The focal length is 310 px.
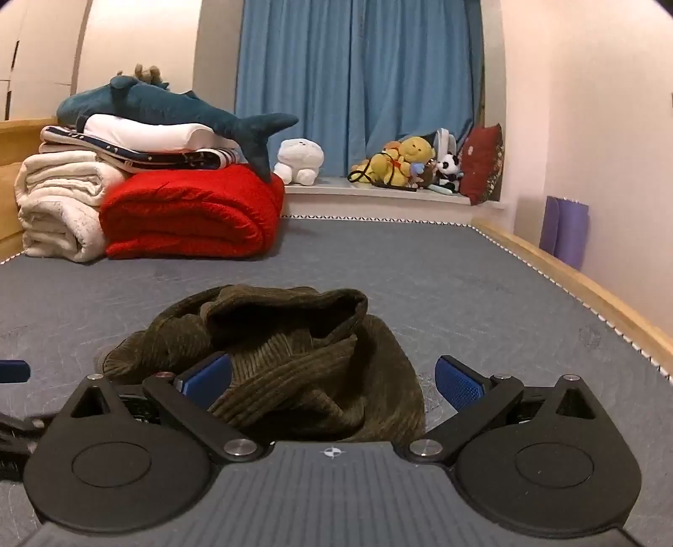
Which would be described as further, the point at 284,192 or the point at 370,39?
the point at 370,39

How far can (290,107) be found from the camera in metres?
1.701

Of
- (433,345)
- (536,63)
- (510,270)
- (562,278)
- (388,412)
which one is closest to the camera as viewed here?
(388,412)

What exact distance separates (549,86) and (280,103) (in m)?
1.520

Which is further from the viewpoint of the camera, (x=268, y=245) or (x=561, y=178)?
(x=561, y=178)

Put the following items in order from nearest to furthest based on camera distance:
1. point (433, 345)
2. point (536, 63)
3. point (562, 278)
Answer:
1. point (433, 345)
2. point (562, 278)
3. point (536, 63)

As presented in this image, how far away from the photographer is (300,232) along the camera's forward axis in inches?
43.85

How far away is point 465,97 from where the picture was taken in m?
1.632

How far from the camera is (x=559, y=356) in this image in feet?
1.388

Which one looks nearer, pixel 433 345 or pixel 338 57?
pixel 433 345

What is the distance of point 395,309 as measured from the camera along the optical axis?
1.963ft

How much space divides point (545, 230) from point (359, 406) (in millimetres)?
1105

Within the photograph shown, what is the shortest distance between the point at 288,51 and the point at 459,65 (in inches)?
43.21

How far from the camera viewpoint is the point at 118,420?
0.056 metres

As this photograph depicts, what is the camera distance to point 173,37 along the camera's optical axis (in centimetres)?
98.5

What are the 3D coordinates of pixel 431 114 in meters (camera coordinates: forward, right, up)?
(1.730, 0.621, 1.073)

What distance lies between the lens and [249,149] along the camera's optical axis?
0.901 m

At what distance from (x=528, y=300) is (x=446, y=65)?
5.776 feet

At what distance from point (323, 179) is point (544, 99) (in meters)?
1.195

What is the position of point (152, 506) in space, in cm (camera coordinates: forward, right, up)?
(3.6, -3.0, -3.7)

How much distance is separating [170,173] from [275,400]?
0.818 m

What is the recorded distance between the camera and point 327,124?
5.719ft

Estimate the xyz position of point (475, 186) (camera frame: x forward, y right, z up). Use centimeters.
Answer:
(124.7, 62.3, 42.7)
